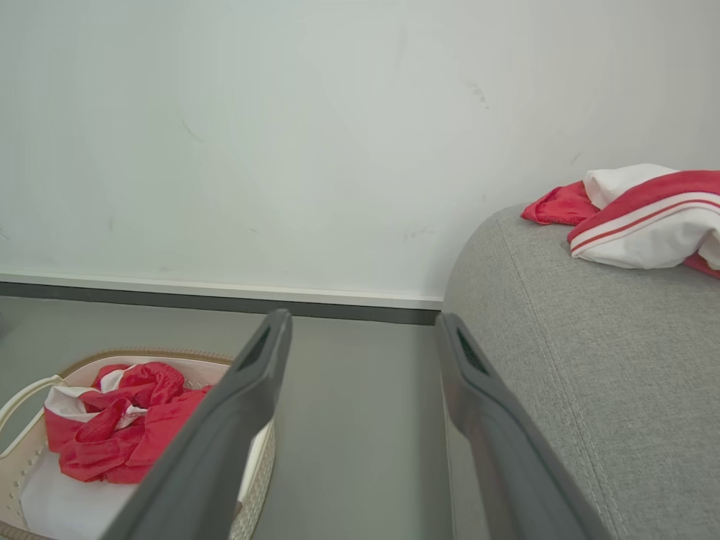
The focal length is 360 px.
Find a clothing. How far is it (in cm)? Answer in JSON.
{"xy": [707, 220], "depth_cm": 23.2}
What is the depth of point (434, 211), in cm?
59.8
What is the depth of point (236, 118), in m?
0.537
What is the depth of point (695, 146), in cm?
49.2
